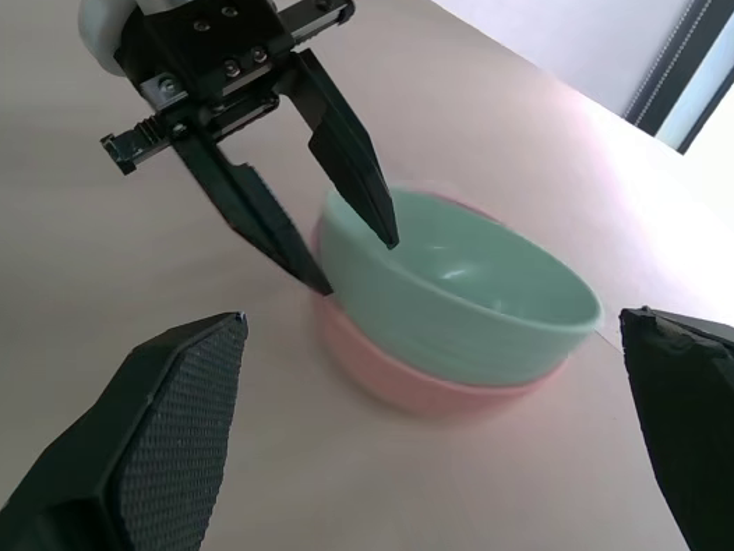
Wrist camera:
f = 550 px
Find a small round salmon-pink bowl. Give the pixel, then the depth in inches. [403, 377], 9.0 in
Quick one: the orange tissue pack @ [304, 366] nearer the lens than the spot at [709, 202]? This image doesn't seem to have an orange tissue pack in it.
